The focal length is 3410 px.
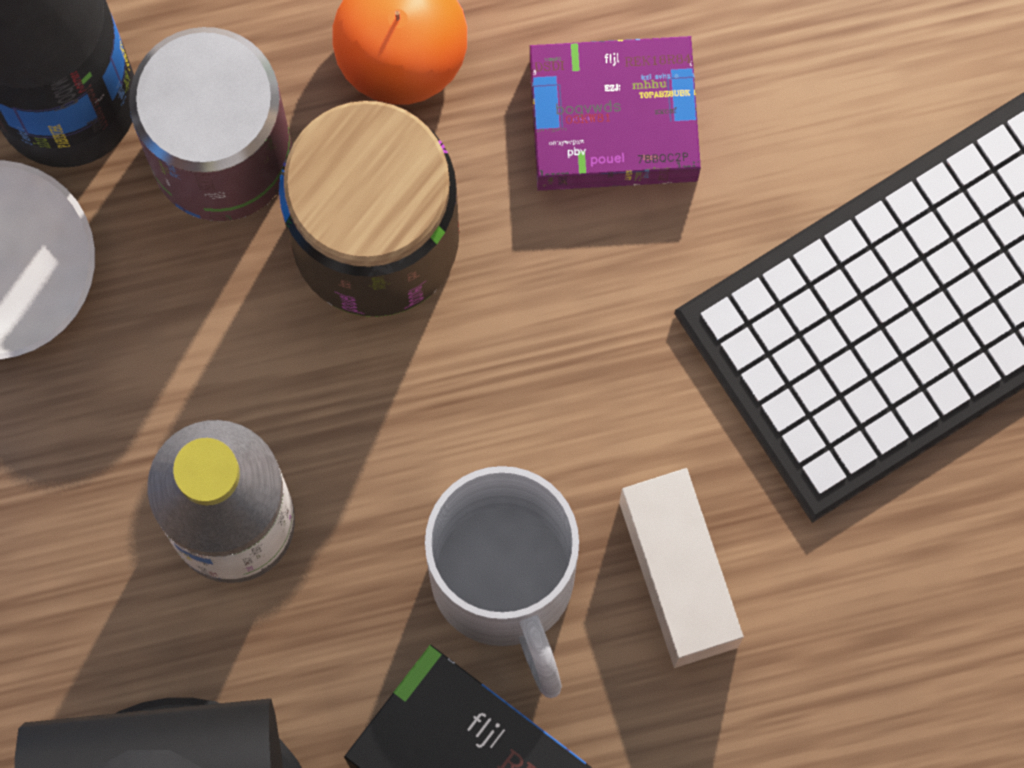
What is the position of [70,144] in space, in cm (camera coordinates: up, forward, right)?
(12.2, 174.3, -22.5)

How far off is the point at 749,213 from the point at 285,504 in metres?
0.297

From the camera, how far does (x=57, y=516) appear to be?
5.740ft

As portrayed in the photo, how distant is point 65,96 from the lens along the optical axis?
1665 mm

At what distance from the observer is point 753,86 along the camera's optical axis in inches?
70.62

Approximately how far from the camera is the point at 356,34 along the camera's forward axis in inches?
68.43

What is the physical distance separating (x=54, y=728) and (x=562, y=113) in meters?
0.426

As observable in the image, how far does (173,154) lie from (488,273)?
7.57 inches

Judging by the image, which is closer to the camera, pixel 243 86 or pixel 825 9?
pixel 243 86

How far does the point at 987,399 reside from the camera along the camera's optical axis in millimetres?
1748

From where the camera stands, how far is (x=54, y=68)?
5.313 feet

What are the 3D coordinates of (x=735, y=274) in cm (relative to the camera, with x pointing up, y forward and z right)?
(5.6, 176.1, 11.5)

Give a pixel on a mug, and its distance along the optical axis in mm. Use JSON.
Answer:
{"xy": [504, 562], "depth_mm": 1741}

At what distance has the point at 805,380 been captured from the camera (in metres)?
1.746

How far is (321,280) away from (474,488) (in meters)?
0.137

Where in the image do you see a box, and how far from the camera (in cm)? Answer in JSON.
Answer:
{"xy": [614, 113], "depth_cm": 176.1}

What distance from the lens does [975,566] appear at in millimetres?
1745

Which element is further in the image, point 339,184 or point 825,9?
point 825,9
